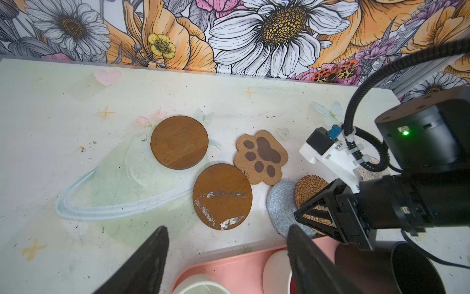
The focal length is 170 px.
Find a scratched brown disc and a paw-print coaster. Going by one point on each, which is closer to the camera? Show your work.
Scratched brown disc: at (222, 195), depth ≈ 29.7 cm
Paw-print coaster: at (262, 156), depth ≈ 35.7 cm
Comparison: 29.7 < 35.7
Closer: scratched brown disc
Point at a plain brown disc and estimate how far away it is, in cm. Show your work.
Pixel: (180, 139)
Edge pixels: (152, 133), (206, 151)
Apparent size = √((206 - 152)² + (151 - 133)²) = 57 px
Physical size ≈ 10.9 cm
Distance = focal length × physical size / apparent size = 170 × 10.9 / 57 = 32.5 cm
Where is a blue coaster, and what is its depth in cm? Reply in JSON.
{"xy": [281, 206], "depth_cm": 31.7}
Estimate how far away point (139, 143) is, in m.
0.32
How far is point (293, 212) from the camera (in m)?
0.32
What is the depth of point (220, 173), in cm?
31.4
